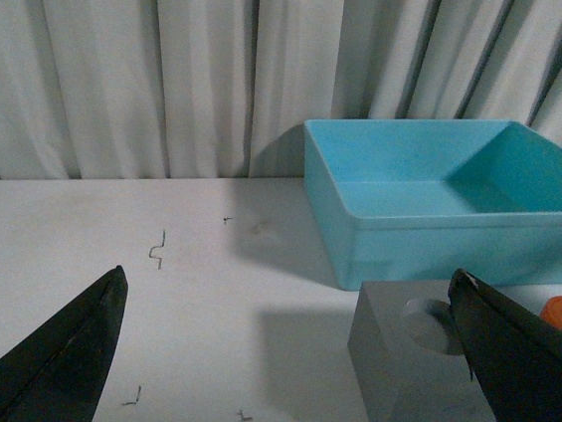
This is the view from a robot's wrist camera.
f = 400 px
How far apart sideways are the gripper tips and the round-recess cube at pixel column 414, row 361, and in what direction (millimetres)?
Right: 102 mm
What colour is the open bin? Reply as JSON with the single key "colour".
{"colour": "light blue"}
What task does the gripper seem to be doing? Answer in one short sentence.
It seems to be getting ready to pick up an object from the table, perhaps to put it in the open bin.
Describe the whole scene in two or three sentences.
A pale surface with a few small dark cracks or marks stretches back to a light grey pleated curtain. On the right are an open blue bin and, in front of it, a grey block with a round recess, with a bit of something orange at the right edge. Two dark gripper fingers reach in from the lower left and lower right.
